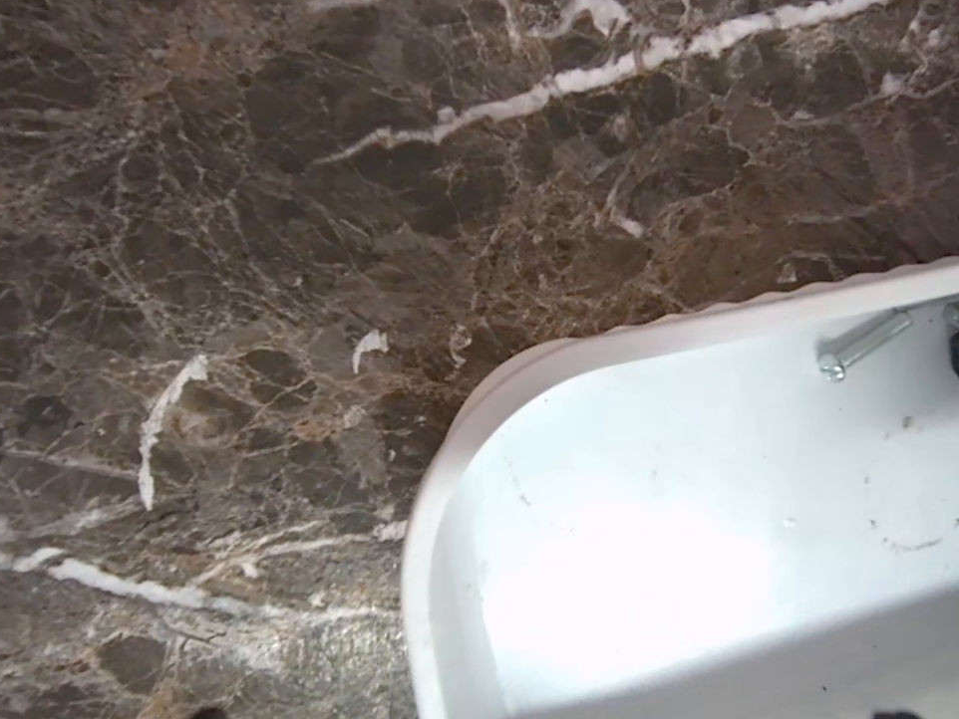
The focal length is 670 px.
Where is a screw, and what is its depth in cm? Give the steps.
Pixel: (831, 361)
Edge pixels: (821, 372), (911, 320)
Apparent span = sqrt((911 - 821)^2 + (372 - 320)^2) = 104 px
True span ≈ 3.5 cm
Depth = focal length * true span / apparent span = 670 * 3.5 / 104 = 22.5 cm
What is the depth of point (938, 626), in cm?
24.2
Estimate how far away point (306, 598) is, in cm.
19.3
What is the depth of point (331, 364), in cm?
18.4
